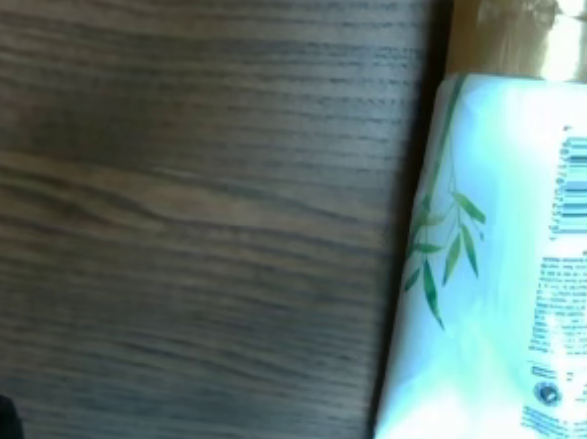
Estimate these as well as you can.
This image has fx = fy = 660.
Query: If I'm looking through this camera, how far away is the surface at (378, 329), in centimeters? Answer in JSON.
Result: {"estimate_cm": 21.7}
Query: What's the distance to the tube near (509, 323) from the camera position, in centimeters? Answer in JSON.
Result: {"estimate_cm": 17.5}
Query: camera to the surface at (477, 208) distance pls
Answer in centimeters. Answer in JSON.
Result: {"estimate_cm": 17.2}
Query: Find which of the surface at (241, 168) and the surface at (473, 59) lies farther from the camera. Answer in JSON.
Result: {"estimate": "surface at (241, 168)"}
